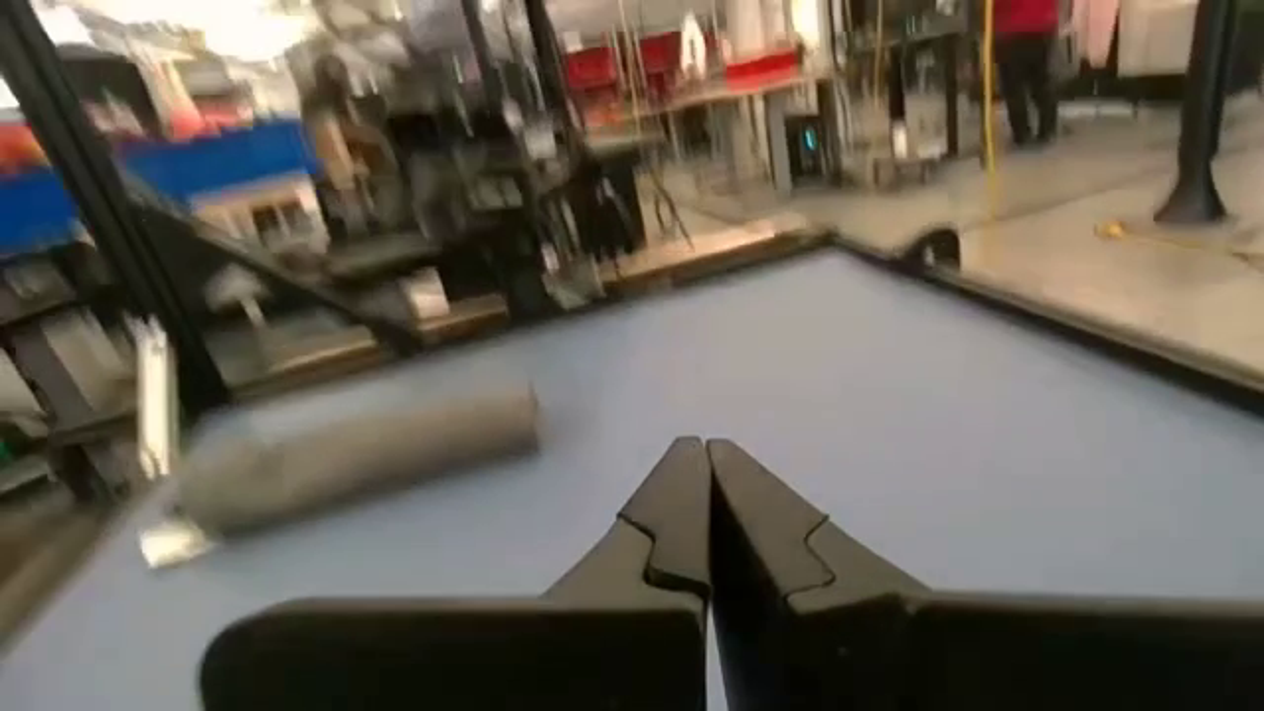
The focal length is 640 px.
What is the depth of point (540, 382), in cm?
59.6
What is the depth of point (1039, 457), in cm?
34.6
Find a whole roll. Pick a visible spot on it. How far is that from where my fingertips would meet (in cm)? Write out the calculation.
Where the fingertips would meet: pixel (695, 468), depth ≈ 10.9 cm
Whole roll: pixel (257, 482), depth ≈ 41.3 cm
Forward = object depth − fingertip depth = 41.3 − 10.9 = 30.4 cm
Right of the fingertips ≈ -25.4 cm
Down from the fingertips ≈ 6.2 cm
Straight-line distance = √(forward² + right² + down²) = √(30.4² + (-25.4)² + 6.2²) = 40.1 cm
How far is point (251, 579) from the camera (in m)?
0.395
